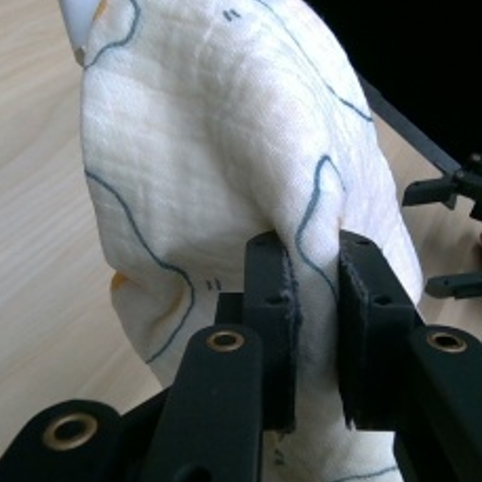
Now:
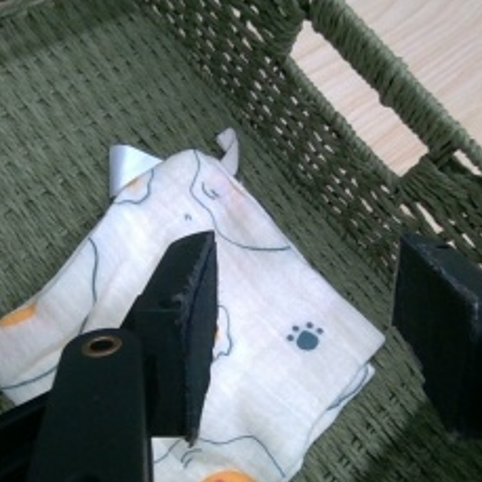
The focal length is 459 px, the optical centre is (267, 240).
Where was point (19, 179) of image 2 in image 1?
out of view
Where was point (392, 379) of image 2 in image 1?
out of view
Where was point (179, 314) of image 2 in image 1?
on the gripper
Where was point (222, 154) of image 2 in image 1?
out of view
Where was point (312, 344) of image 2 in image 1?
out of view
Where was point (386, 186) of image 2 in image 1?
out of view
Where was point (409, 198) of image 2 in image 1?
out of view
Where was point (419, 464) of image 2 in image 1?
out of view
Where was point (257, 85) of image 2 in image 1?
out of view
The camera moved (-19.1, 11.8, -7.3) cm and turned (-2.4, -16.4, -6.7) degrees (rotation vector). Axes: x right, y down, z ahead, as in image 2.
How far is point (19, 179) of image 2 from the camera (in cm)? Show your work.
Same point in image 1: out of view, so can't triangulate
Depth by eye ≈ 24.2 cm
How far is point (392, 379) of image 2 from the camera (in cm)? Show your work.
Same point in image 1: out of view, so can't triangulate
Depth by eye ≈ 25.0 cm
